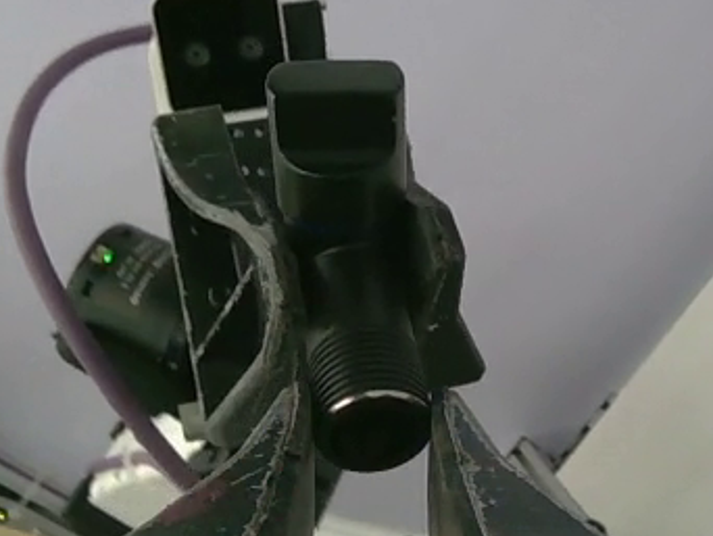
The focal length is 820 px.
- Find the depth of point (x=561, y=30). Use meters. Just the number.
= 0.710
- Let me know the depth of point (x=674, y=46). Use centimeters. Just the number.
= 72.7
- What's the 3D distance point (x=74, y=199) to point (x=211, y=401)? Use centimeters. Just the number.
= 52.0
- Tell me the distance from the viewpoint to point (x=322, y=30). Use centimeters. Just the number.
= 28.7
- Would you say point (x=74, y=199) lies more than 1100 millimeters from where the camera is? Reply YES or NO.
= NO.
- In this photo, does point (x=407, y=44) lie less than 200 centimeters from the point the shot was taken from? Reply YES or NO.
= YES.
